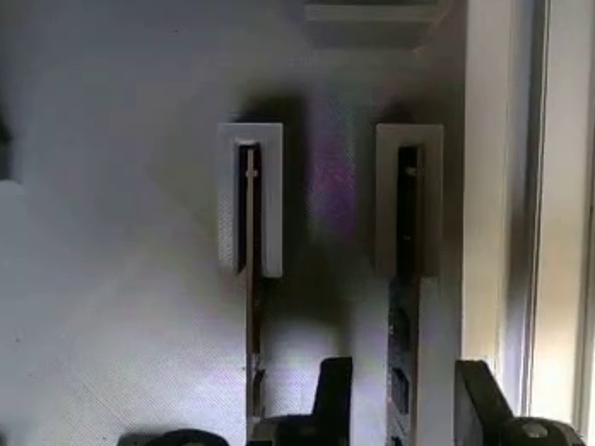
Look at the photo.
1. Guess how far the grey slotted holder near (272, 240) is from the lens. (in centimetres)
15.6 cm from the camera.
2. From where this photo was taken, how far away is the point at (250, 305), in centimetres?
About 15.8 cm from the camera.
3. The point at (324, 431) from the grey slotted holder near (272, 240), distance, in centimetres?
5.4 cm or so.
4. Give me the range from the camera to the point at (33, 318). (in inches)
Looks like 7.2 in.
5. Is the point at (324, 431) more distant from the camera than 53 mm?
Yes
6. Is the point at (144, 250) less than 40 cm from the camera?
Yes
